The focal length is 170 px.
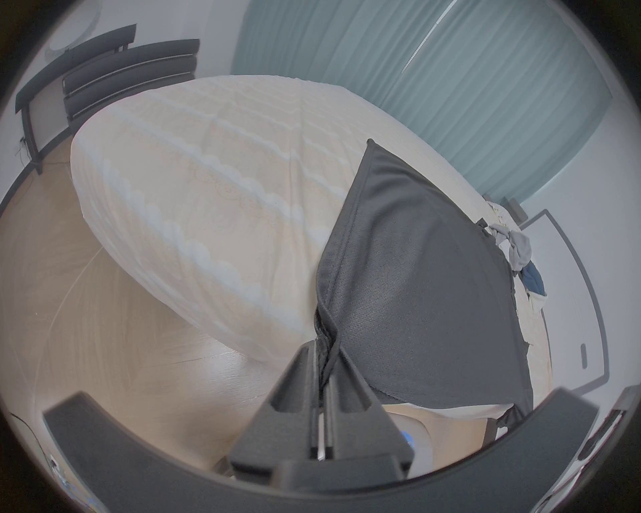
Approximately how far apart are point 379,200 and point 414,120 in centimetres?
161.7

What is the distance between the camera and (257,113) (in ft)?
0.750

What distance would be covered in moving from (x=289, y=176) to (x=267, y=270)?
10.9 cm

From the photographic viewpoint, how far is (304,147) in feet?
0.715

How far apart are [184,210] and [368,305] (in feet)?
0.546

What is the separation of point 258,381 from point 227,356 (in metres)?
0.110

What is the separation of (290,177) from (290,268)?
0.103m

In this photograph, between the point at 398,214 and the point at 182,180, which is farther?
the point at 398,214

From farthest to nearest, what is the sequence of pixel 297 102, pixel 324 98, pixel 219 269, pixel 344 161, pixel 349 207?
pixel 324 98 → pixel 297 102 → pixel 344 161 → pixel 349 207 → pixel 219 269

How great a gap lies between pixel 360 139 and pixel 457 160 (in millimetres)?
1589

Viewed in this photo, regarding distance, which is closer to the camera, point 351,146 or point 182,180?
point 182,180

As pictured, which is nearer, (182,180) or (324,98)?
(182,180)

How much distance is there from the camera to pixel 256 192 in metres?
0.146

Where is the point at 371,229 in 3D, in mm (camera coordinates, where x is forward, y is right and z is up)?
(165, 52, 27)

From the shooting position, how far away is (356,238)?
0.153 m

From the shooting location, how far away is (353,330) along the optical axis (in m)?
0.123

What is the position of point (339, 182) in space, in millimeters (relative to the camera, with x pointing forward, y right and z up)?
(206, 26, 93)

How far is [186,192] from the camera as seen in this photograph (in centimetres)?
12.0

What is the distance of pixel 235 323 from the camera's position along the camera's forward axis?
0.447 feet

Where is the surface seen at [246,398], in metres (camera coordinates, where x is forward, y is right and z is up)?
(0.368, -0.196, -0.384)

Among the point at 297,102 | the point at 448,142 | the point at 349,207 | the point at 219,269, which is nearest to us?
the point at 219,269

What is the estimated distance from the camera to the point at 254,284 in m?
0.119

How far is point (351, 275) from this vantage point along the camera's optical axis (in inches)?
5.37
